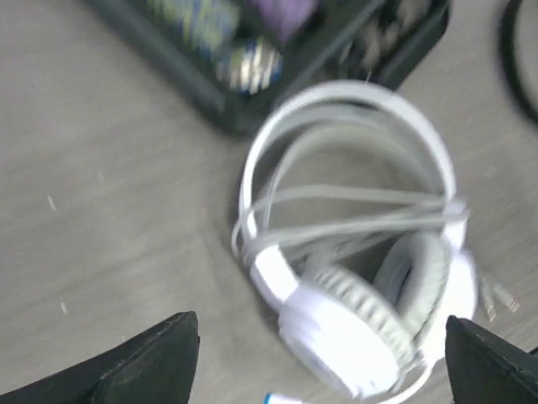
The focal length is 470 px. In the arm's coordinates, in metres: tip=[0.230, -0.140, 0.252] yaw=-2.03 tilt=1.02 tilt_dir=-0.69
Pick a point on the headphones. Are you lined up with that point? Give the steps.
Headphones: pixel (361, 327)
Where the gripper would land if lowered vertically: (223, 319)
Offset right in the image ≈ 0.072 m
Offset up in the image ≈ -0.006 m
Image right, in the arm's axes = (cos(yaw), sin(yaw)) = (cos(-2.03), sin(-2.03)) = (-0.443, -0.896)
Image up, in the arm's axes = (-sin(yaw), cos(yaw)) = (0.896, -0.443)
Move = offset right × image right + offset up × image up = 0.072 × (-0.443, -0.896) + (-0.006) × (0.896, -0.443) = (-0.037, -0.062) m
Target = tip + move = (0.230, -0.140) + (-0.037, -0.062) = (0.193, -0.202) m
Distance to move = √((-0.037)² + (-0.062)²) = 0.072 m
Lined up (within 0.02 m)? 0.072 ≥ 0.02, so no
